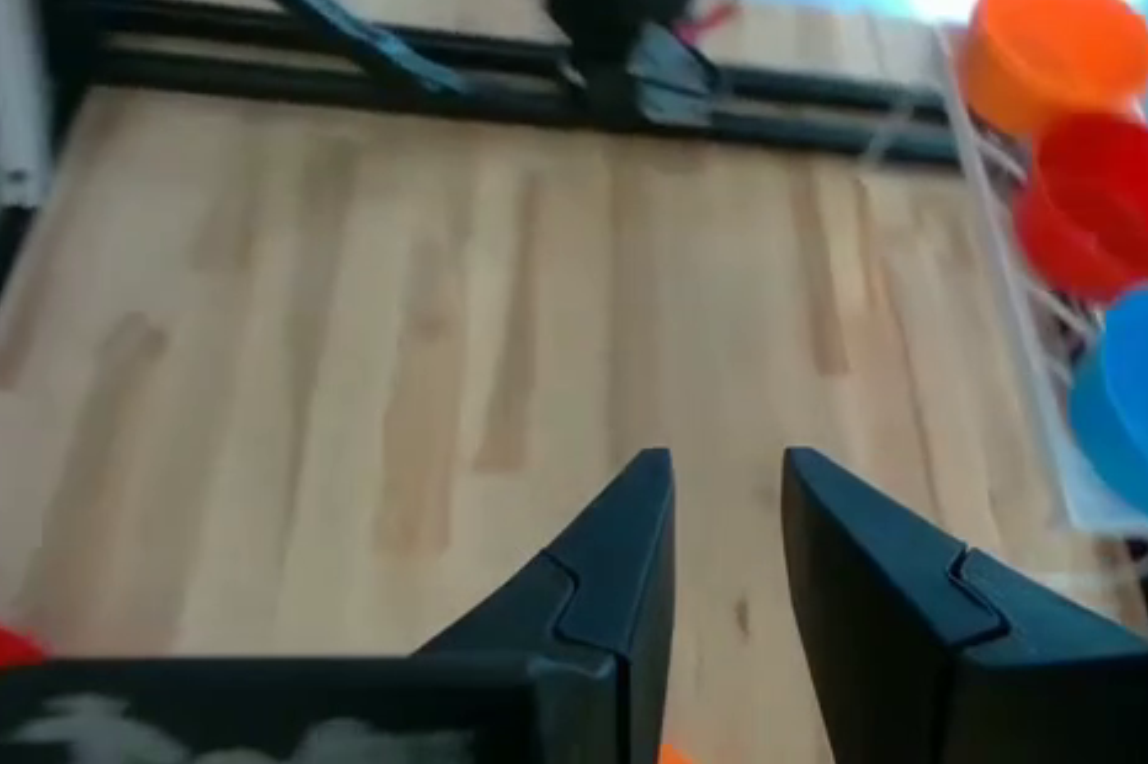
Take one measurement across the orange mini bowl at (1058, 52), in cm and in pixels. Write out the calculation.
Actual span ~ 10.6 cm
Edges: (970, 18), (1133, 100)
Apparent span = sqrt((1133 - 970)**2 + (100 - 18)**2) = 182 px
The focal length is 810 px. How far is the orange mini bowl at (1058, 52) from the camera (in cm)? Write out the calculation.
Depth = focal length * actual span / apparent span = 810 * 10.6 / 182 = 47.2 cm
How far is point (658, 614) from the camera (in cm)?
8.3
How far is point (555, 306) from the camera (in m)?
0.55
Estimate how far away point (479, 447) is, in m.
0.49
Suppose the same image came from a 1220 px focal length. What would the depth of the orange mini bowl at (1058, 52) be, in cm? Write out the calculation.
Depth = focal length * actual span / apparent span = 1220 * 10.6 / 182 = 71.1 cm
